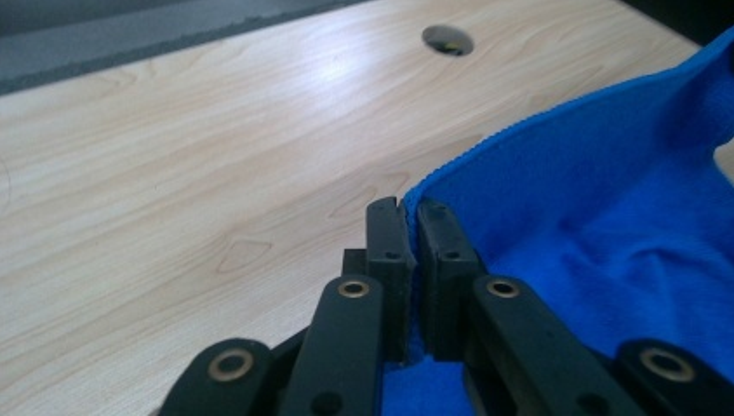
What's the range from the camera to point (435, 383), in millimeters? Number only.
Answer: 176
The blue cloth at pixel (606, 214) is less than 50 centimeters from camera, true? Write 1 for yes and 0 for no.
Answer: 1
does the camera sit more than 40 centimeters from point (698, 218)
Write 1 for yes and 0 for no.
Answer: 0
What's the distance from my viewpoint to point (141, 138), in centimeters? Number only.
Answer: 24.0
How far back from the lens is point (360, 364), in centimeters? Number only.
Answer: 5.4
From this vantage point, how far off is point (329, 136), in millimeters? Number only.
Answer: 260
